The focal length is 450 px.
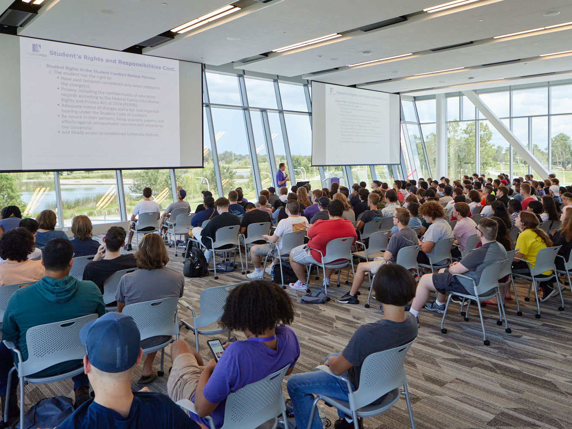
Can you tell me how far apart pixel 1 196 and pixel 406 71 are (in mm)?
10941

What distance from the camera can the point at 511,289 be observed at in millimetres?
6298

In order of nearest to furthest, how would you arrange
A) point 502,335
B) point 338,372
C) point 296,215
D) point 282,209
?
point 338,372 → point 502,335 → point 296,215 → point 282,209

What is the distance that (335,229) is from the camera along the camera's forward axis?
595cm

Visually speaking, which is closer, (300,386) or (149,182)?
(300,386)

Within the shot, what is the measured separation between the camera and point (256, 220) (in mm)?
7215

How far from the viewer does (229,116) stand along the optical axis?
13163 millimetres

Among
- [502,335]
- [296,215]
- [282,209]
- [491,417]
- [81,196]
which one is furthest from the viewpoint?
[81,196]

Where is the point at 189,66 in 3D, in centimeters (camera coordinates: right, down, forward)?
(-242, -370, 1119)

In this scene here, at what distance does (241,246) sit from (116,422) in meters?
7.05

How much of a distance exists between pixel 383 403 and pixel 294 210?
4202 millimetres

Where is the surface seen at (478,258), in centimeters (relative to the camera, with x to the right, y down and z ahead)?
(194, 44, 452)

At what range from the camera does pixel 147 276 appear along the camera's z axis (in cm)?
354

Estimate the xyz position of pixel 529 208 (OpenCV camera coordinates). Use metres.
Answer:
(3.87, -0.10, 7.12)

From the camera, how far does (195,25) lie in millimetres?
8593

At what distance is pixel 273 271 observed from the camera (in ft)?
22.4

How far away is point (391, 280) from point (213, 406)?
1.21 metres

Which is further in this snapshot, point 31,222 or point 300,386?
point 31,222

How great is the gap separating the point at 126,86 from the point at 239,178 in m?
4.70

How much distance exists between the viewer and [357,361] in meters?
2.48

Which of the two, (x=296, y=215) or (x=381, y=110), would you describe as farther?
(x=381, y=110)

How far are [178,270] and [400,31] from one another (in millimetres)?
6340

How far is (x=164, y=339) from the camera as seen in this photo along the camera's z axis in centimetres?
346
